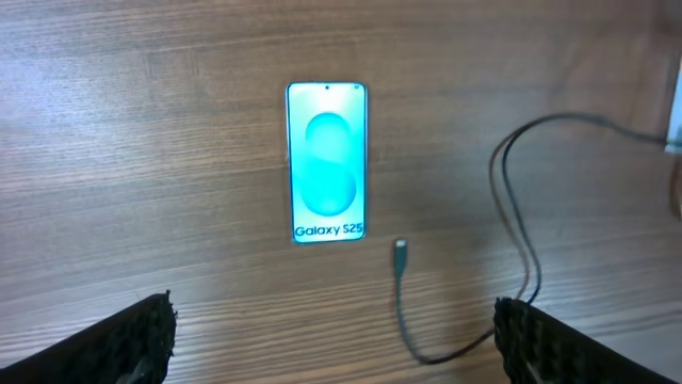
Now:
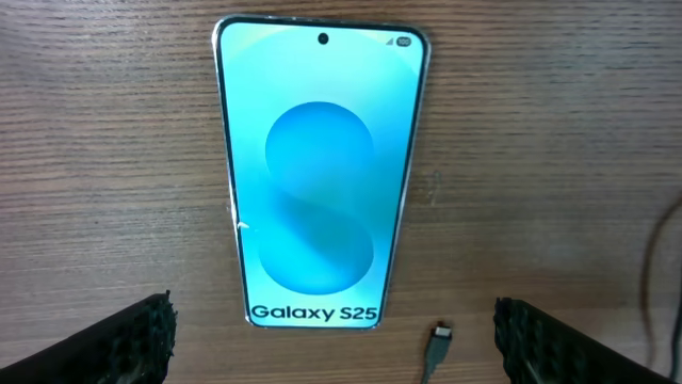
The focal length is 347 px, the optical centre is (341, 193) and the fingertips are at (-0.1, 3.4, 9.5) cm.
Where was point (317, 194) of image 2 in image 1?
[328, 155]
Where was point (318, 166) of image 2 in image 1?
[327, 141]
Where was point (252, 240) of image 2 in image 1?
[297, 183]
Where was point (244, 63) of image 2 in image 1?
[297, 98]
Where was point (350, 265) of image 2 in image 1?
[345, 195]
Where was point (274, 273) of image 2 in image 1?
[308, 203]
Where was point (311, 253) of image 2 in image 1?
[326, 189]
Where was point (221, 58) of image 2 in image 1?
[288, 97]
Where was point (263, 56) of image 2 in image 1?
[305, 95]
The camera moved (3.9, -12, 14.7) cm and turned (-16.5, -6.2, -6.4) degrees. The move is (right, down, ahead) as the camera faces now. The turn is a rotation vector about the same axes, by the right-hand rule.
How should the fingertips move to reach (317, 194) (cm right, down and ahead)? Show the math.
Same point in image 1: (328, 155)
Lens distortion: small
With the camera's turn undone = (328, 155) rotated by (16.5, 6.2, 6.4) degrees = (377, 48)
Parallax in y = 48 − 194 = -146 px
Pixels from centre = 48 − 193 = -145 px
Depth = (focal length × move down − pixels from centre × move ahead) / parallax = (347 × (-12) − (-145) × 14.7) / (-146) = (-4164 − (-2131.5)) / (-146) = -2032.5 / (-146) = 13.9 cm
Right of the camera = (x − centre x) × depth / focal length = (317 − 341) × 13.9 / 347 = -1.0 cm
Down from the camera = (y − centre y) × depth / focal length = (194 − 193) × 13.9 / 347 = 0.0 cm
From the fingertips = (right, down, depth) − fingertips = (-1.0, 0.0, 13.9) − (-0.1, 3.4, 9.5) = (-0.9, -3.4, 4.4) cm
Between the fingers? no
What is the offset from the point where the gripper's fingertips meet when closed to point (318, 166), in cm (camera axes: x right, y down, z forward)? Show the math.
Same point in image 1: (327, 141)
Lens distortion: small
With the camera's turn undone = (327, 141) rotated by (16.5, 6.2, 6.4) degrees = (378, 32)
Parallax in y = 32 − 166 = -134 px
Pixels from centre = 32 − 193 = -161 px
Depth = (focal length × move down − pixels from centre × move ahead) / parallax = (347 × (-12) − (-161) × 14.7) / (-134) = (-4164 − (-2366.7)) / (-134) = -1797.3 / (-134) = 13.4 cm
Right of the camera = (x − centre x) × depth / focal length = (318 − 341) × 13.4 / 347 = -0.9 cm
Down from the camera = (y − centre y) × depth / focal length = (166 − 193) × 13.4 / 347 = -1.0 cm
From the fingertips = (right, down, depth) − fingertips = (-0.9, -1.0, 13.4) − (-0.1, 3.4, 9.5) = (-0.8, -4.4, 3.9) cm
Between the fingers? no
